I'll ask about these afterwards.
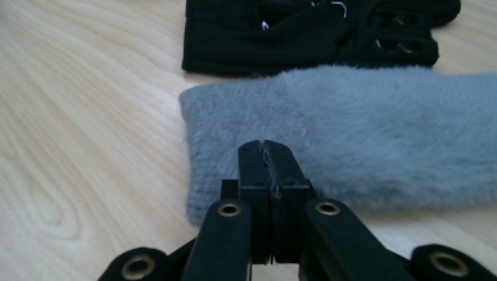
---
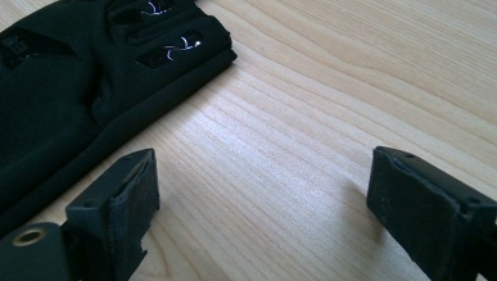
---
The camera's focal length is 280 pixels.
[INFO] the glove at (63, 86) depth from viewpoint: 11.5 centimeters.
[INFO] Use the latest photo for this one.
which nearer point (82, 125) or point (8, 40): Point (82, 125).
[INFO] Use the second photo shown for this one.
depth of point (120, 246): 6.5 centimeters.
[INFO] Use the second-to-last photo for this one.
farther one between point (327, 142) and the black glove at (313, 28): The black glove at (313, 28).
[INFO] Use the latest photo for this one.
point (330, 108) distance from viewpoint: 12.7 centimeters.
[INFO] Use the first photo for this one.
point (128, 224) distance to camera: 14.5 centimeters.
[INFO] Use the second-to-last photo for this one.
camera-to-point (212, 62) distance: 19.3 centimeters.
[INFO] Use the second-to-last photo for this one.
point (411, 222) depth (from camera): 15.2 centimeters.
